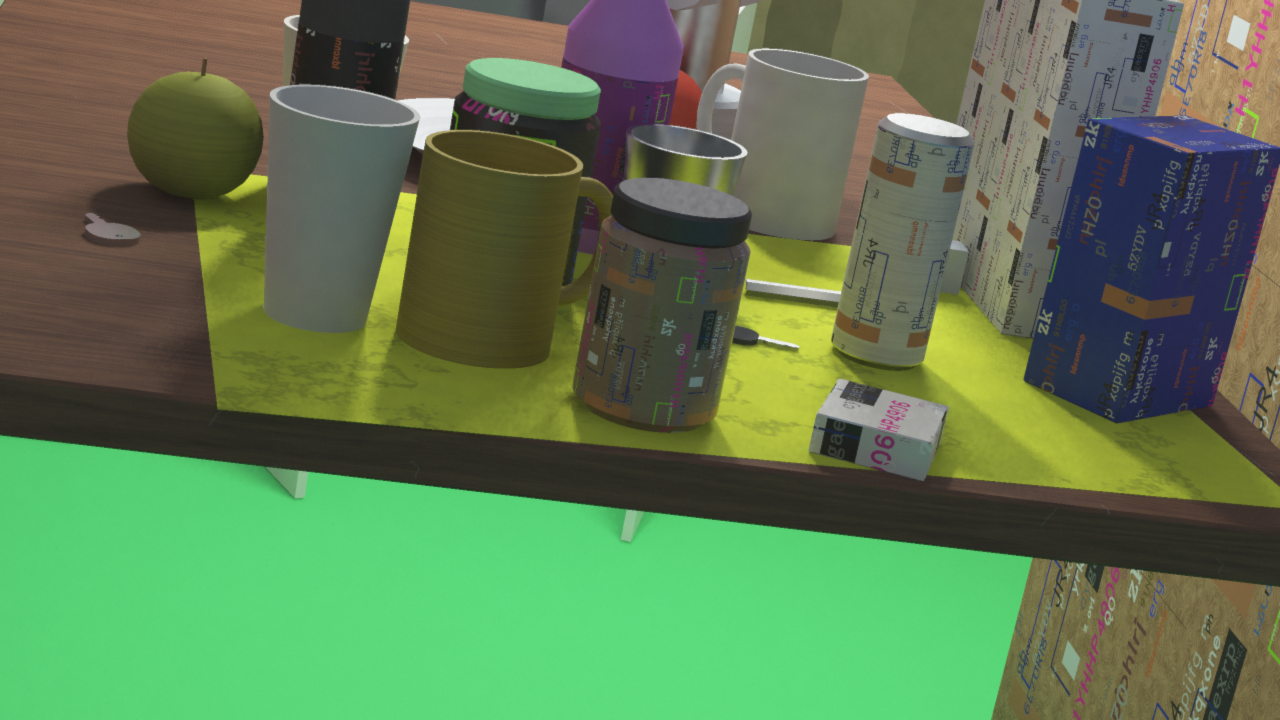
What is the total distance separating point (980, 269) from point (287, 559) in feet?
5.278

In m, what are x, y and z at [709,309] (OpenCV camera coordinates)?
(0.033, -0.024, 1.088)

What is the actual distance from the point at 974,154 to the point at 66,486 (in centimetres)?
178.7

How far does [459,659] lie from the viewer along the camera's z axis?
2.695 metres

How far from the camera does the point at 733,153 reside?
1.345 m

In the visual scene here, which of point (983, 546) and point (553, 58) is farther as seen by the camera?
point (553, 58)

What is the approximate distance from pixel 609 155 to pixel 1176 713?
0.861 meters

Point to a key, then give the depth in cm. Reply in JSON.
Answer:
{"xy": [110, 232], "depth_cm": 123.7}

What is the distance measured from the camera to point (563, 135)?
1.223 m

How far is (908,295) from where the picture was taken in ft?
4.107

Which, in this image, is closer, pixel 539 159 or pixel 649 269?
pixel 649 269

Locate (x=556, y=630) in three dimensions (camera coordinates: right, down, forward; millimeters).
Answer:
(-102, 330, 2817)

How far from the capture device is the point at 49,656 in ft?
8.273

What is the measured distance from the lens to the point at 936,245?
124.7cm

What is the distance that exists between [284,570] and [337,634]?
17.3 centimetres

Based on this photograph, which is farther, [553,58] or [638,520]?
[638,520]

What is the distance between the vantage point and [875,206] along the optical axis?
1.246 metres

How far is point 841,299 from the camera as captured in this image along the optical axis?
1.276 metres
